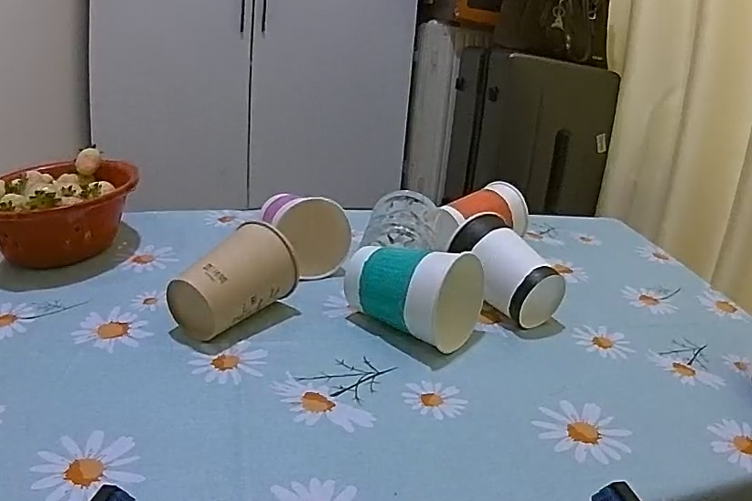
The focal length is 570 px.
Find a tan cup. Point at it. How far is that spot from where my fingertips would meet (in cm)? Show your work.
Where the fingertips would meet: at (365, 481), depth ≈ 13.1 cm
Tan cup: at (250, 269), depth ≈ 40.9 cm
Forward = object depth - fingertip depth = 40.9 - 13.1 = 27.8 cm
Right of the fingertips ≈ -8.6 cm
Down from the fingertips ≈ -8.3 cm
Distance = √(forward² + right² + down²) = √(27.8² + (-8.6)² + (-8.3)²) = 30.3 cm
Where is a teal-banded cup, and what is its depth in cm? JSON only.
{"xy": [422, 293], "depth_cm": 39.1}
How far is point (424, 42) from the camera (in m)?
1.59
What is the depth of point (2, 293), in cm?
44.3
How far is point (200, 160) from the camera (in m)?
1.66
